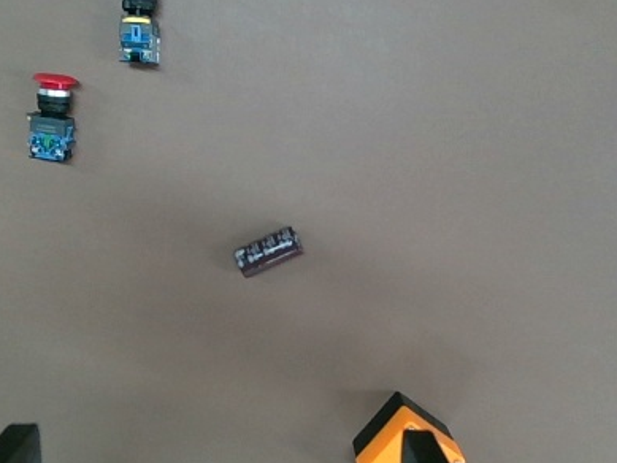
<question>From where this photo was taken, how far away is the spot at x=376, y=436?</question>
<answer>24.5 inches</answer>
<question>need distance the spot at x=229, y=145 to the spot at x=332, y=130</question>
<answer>3.9 inches</answer>
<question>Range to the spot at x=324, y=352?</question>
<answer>25.1 inches</answer>
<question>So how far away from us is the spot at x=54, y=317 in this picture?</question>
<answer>24.2 inches</answer>
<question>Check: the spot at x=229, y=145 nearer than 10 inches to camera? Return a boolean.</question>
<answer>False</answer>
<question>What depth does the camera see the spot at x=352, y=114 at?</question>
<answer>23.1 inches</answer>
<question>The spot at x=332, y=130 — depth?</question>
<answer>23.2 inches</answer>
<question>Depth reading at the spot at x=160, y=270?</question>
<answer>24.0 inches</answer>
